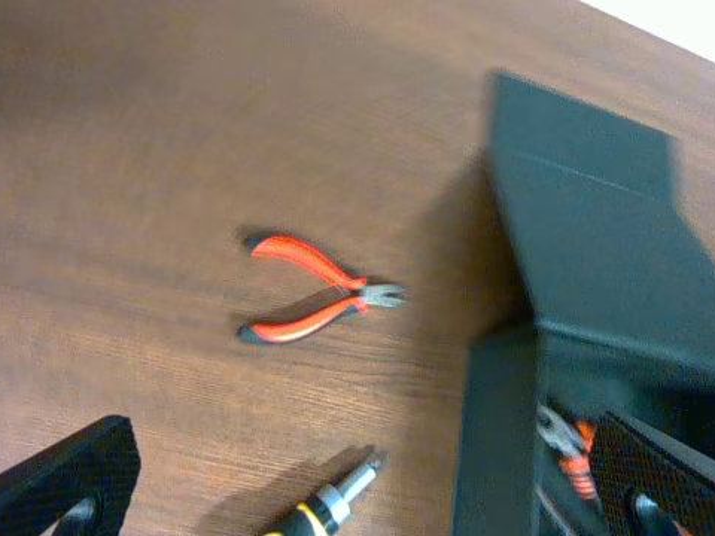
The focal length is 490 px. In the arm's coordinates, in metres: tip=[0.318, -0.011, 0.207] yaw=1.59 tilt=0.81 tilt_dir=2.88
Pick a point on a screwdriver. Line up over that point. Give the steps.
Screwdriver: pixel (309, 514)
Going straight down, the gripper lands at: (265, 428)
Gap right in the image ≈ 0.025 m
Gap up in the image ≈ -0.044 m
Image right, in the arm's axes = (cos(yaw), sin(yaw)) = (cos(1.59), sin(1.59)) = (-0.019, 1.000)
Image up, in the arm's axes = (-sin(yaw), cos(yaw)) = (-1.000, -0.019)
Move = gap right × image right + gap up × image up = 0.025 × (-0.019, 1.000) + (-0.044) × (-1.000, -0.019) = (0.044, 0.026) m
Target = tip + move = (0.318, -0.011) + (0.044, 0.026) = (0.362, 0.015) m
Length of the move = √(0.044² + 0.026²) = 0.051 m
Lined up to begin with (within 0.02 m)? 0.051 ≥ 0.02, so no
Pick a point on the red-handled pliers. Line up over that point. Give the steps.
Red-handled pliers: pixel (274, 246)
Going straight down, the gripper lands at: (265, 428)
Gap right in the image ≈ -0.004 m
Gap up in the image ≈ 0.112 m
Image right, in the arm's axes = (cos(yaw), sin(yaw)) = (cos(1.59), sin(1.59)) = (-0.019, 1.000)
Image up, in the arm's axes = (-sin(yaw), cos(yaw)) = (-1.000, -0.019)
Move = gap right × image right + gap up × image up = -0.004 × (-0.019, 1.000) + 0.112 × (-1.000, -0.019) = (-0.112, -0.006) m
Target = tip + move = (0.318, -0.011) + (-0.112, -0.006) = (0.206, -0.017) m
Length of the move = √((-0.112)² + (-0.006)²) = 0.112 m
Lined up to begin with (within 0.02 m)? 0.112 ≥ 0.02, so no
